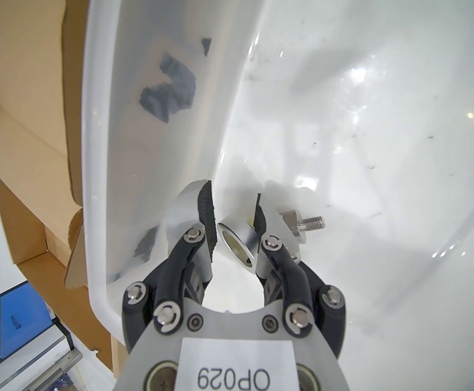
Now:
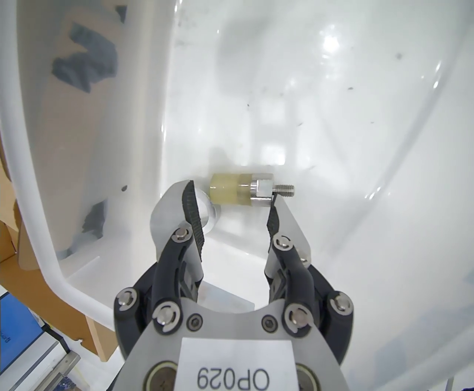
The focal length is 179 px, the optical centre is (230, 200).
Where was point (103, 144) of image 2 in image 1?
[168, 172]
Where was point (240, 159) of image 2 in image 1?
[295, 196]
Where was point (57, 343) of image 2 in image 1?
[64, 338]
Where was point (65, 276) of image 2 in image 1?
[110, 300]
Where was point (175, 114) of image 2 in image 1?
[234, 144]
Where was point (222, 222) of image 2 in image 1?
hidden
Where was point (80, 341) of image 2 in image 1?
[96, 352]
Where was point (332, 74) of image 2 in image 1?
[412, 122]
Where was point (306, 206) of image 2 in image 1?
[366, 253]
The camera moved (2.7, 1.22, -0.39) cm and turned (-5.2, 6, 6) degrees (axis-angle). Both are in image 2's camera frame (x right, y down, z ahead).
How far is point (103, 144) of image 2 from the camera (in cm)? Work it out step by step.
In image 1: (168, 172)
Lens distortion: small
With the camera's turn undone = (168, 172) rotated by (5.2, -6, -6) degrees = (141, 162)
Parallax in x = 141 - 103 = 38 px
Pixels from centre = 141 - 230 = -89 px
Depth = (focal length * move right - pixels from centre * move ahead) / parallax = (179 * 2.7 - (-89) * (-0.39)) / 38 = (483.3 - 34.71) / 38 = 448.59 / 38 = 11.8 cm
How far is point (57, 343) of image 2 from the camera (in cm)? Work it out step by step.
In image 1: (64, 338)
Lens distortion: too large to triangulate
Depth by eye ≈ 268.0 cm
